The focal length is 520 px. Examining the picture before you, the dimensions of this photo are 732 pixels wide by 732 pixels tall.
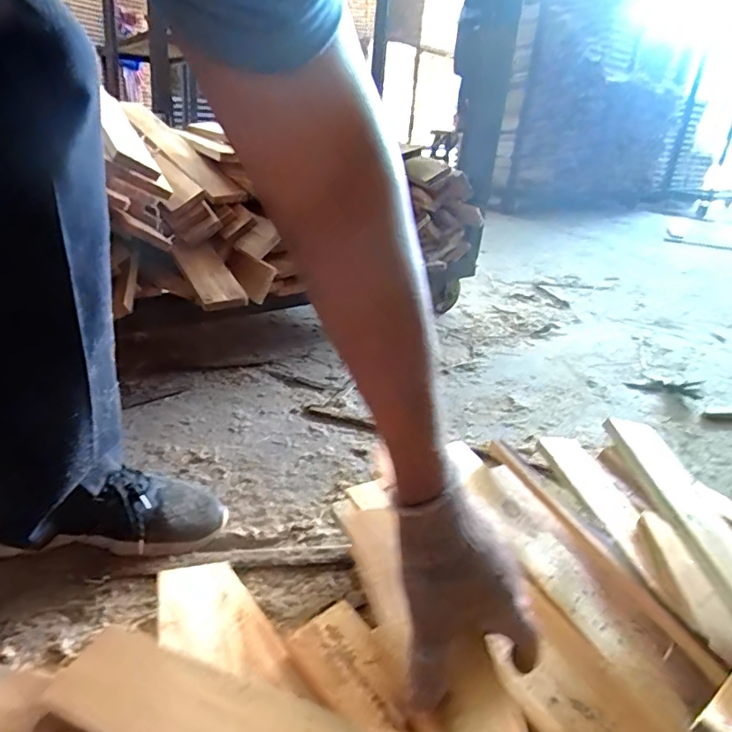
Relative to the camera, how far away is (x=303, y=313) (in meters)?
1.256

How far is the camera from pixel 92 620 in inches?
19.97

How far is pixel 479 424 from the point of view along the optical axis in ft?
3.082

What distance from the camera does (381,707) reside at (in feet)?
1.293

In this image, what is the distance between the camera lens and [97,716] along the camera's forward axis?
335 millimetres

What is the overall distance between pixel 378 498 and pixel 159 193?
0.503 m

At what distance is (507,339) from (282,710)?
1091 millimetres

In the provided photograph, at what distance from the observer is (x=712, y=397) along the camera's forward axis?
43.40 inches

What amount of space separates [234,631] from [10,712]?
0.523 ft

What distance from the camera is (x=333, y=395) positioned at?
37.36 inches

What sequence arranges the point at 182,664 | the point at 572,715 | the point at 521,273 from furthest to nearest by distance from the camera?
the point at 521,273 > the point at 572,715 > the point at 182,664

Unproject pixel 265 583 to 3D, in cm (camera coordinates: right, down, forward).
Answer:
(-11.0, 23.9, 56.6)

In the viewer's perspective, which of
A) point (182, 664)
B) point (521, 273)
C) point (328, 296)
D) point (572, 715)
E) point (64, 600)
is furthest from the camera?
point (521, 273)

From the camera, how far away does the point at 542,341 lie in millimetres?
1345

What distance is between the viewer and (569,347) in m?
1.337

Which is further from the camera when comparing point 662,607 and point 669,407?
point 669,407

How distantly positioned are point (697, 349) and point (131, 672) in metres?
1.545

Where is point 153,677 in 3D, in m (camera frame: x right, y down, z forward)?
(-0.149, 0.219, 0.362)

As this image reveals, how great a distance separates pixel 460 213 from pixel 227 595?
109.7 centimetres

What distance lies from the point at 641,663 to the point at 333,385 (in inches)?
25.96

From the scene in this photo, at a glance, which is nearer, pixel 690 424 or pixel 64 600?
pixel 64 600

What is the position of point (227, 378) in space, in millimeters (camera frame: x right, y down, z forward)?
(-260, 24, 970)

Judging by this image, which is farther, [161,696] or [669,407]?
[669,407]
